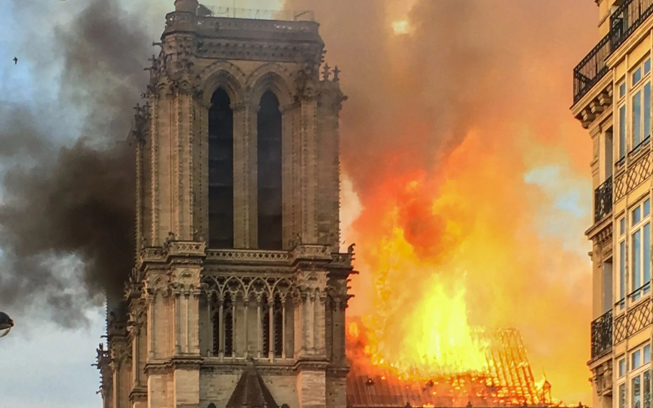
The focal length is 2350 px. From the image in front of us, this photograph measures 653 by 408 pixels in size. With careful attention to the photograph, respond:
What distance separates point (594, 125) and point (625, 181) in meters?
4.91

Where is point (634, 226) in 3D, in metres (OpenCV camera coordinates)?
(7.95, 0.58, 60.75)

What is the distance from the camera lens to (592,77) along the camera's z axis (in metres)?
68.4

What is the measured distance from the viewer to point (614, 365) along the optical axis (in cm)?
6181

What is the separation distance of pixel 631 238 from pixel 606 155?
17.5ft

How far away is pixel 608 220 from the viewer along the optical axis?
64.1 m

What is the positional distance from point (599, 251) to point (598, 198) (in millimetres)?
1505

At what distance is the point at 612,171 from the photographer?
64.6 metres

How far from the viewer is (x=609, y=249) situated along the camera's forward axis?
212 ft

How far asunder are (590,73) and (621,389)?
11903 mm

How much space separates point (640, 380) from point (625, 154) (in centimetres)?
643

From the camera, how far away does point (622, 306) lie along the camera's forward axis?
6150cm

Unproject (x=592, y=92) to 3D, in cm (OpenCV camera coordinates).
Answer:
(745, -312, 6594)

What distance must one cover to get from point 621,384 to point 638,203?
4.75 metres

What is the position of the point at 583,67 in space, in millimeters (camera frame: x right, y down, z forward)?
(7596, -4042, 69500)

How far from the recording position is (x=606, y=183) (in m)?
64.6

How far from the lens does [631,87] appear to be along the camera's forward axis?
6172 cm

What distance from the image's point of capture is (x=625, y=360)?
200 feet
